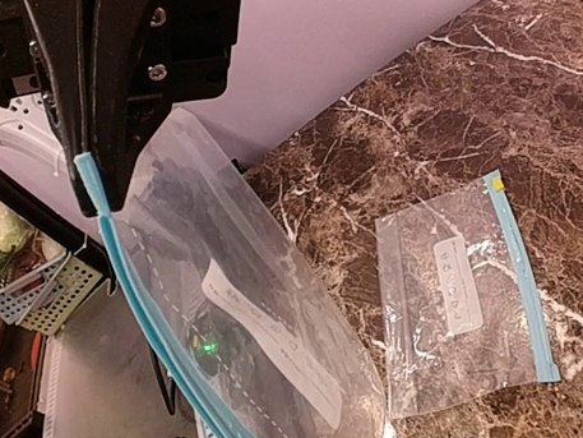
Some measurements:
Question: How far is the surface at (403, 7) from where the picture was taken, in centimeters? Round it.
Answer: 58

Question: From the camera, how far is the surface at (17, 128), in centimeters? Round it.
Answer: 39

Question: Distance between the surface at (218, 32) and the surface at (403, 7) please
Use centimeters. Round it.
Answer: 52

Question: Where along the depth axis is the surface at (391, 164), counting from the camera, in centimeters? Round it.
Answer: 47

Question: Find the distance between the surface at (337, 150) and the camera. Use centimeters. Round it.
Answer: 54

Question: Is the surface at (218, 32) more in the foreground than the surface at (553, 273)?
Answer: Yes

